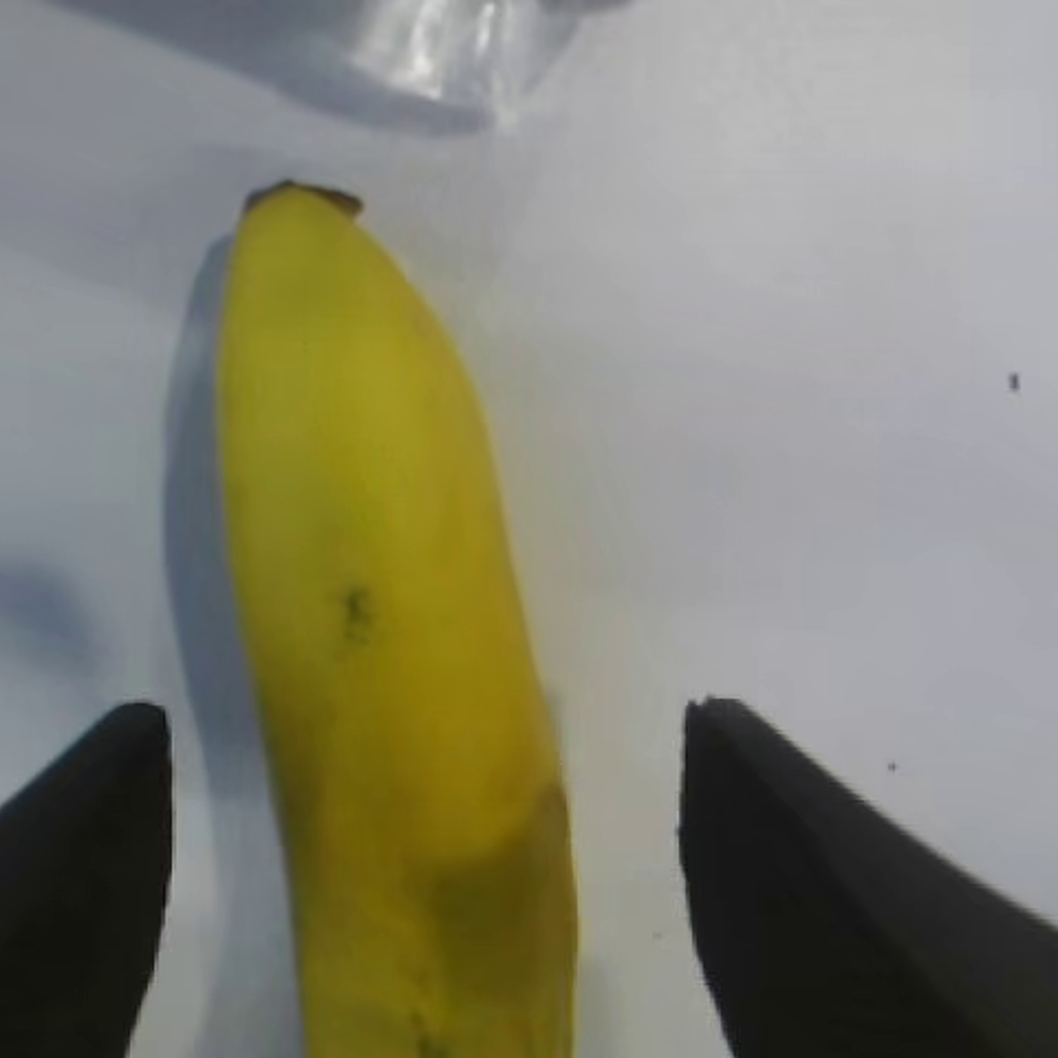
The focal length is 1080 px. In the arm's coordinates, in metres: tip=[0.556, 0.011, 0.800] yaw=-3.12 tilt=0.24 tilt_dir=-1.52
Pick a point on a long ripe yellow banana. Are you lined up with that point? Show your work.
Long ripe yellow banana: at (384, 660)
Spot straight below the gripper: (428, 778)
Offset right in the picture ≈ -0.005 m
Offset up in the picture ≈ 0.015 m
Picture right, in the arm's axes = (cos(yaw), sin(yaw)) = (cos(-3.12), sin(-3.12)) = (-1.000, -0.022)
Picture up, in the arm's axes = (-sin(yaw), cos(yaw)) = (0.022, -1.000)
Move = offset right × picture right + offset up × picture up = -0.005 × (-1.000, -0.022) + 0.015 × (0.022, -1.000) = (0.005, -0.015) m
New position = tip + move = (0.556, 0.011) + (0.005, -0.015) = (0.561, -0.004) m
Length of the move = √(0.005² + (-0.015)²) = 0.016 m
Lined up (within 0.02 m)? 0.016 < 0.02, so yes
